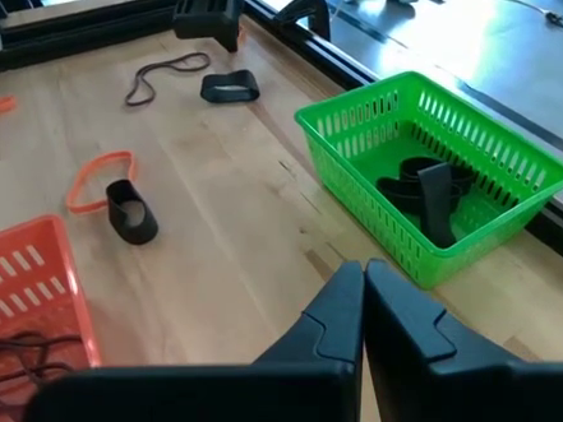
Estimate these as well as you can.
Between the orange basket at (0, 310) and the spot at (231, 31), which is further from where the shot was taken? Looks like the spot at (231, 31).
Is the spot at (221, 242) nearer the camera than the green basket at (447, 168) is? no
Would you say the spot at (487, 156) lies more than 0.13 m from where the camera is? yes
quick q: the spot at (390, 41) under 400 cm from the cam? yes
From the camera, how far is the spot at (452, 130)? About 29.8 cm.
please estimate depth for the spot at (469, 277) Estimated at 25.0 cm.
